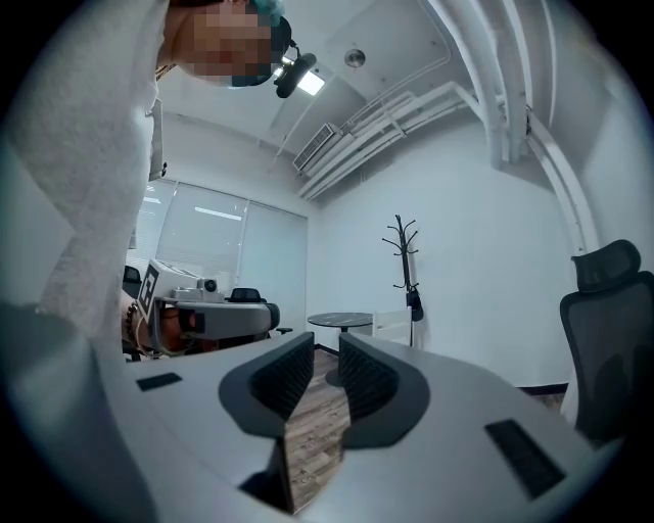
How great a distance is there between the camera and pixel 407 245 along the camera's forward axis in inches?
52.88

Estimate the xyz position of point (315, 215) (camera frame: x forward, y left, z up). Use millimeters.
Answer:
(2724, 214, 818)

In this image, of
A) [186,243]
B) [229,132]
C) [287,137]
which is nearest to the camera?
[186,243]

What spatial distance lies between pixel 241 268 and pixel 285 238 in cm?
79.5

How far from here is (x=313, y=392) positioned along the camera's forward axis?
1.181 metres

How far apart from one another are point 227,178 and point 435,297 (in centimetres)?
293.2

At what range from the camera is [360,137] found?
1.482m

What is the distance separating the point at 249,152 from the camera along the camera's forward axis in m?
2.066

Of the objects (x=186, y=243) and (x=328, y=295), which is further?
(x=328, y=295)

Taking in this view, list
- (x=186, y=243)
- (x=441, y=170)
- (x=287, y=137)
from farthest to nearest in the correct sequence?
1. (x=287, y=137)
2. (x=186, y=243)
3. (x=441, y=170)

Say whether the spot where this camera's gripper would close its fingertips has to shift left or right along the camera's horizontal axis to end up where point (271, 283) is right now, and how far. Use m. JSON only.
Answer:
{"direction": "left", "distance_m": 0.783}

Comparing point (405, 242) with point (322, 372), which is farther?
point (322, 372)

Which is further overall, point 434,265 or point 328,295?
point 328,295

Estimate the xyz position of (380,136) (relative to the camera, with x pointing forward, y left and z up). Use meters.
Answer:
(1.441, -0.616, 1.424)

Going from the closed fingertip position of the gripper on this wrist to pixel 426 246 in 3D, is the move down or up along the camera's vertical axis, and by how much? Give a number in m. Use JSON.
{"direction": "up", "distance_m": 0.181}

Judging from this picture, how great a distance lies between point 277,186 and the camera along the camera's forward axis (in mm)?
2331

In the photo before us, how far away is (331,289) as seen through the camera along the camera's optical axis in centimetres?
219.4

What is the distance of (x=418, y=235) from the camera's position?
1387mm

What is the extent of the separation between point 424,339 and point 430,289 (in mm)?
477

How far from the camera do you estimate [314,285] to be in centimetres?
246.9

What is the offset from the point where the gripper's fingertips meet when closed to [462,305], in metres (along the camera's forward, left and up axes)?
(0.905, -1.130, -0.328)

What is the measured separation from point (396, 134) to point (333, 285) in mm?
2052

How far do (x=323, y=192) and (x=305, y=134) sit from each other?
1087 mm

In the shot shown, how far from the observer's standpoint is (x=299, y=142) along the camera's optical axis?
2005 millimetres

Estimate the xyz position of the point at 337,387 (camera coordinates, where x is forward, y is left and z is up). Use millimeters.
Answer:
(1266, -105, -1258)

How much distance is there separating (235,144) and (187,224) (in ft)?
4.909

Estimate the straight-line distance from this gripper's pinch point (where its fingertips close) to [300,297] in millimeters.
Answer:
2357
